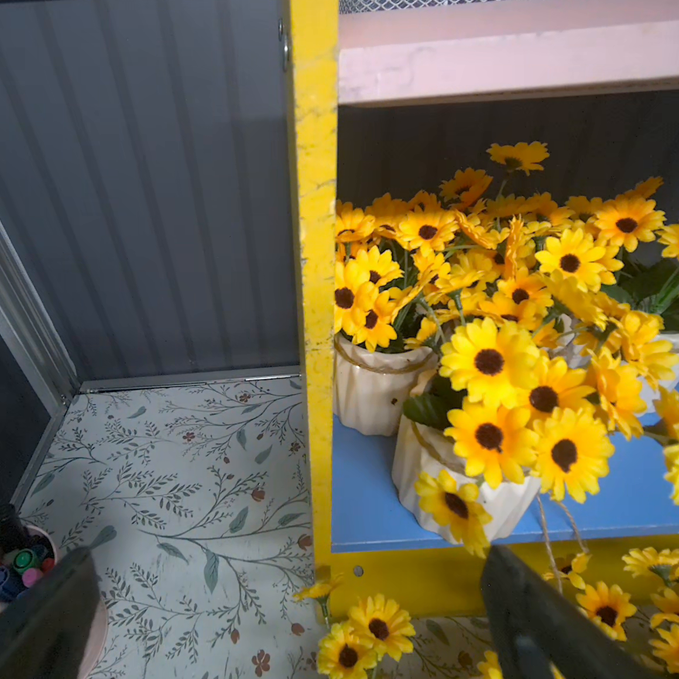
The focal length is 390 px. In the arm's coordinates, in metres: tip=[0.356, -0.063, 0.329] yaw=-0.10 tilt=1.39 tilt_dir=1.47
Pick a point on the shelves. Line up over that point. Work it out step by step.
Shelves: pixel (312, 295)
Spot straight below the gripper: below the image
Error right in the image ~ 0.011 m
Error up in the image ~ 0.083 m
Image right, in the arm's axes = (cos(yaw), sin(yaw)) = (cos(-0.10), sin(-0.10)) = (0.995, -0.100)
Image up, in the arm's axes = (-sin(yaw), cos(yaw)) = (0.100, 0.995)
Move = error right * image right + error up * image up = 0.011 * (0.995, -0.100) + 0.083 * (0.100, 0.995) = (0.019, 0.081) m
Goal = tip + move = (0.356, -0.063) + (0.019, 0.081) = (0.375, 0.018) m
Distance to move = sqrt(0.019**2 + 0.081**2) = 0.083 m
Lined up to begin with (within 0.02 m)? 0.083 >= 0.02, so no
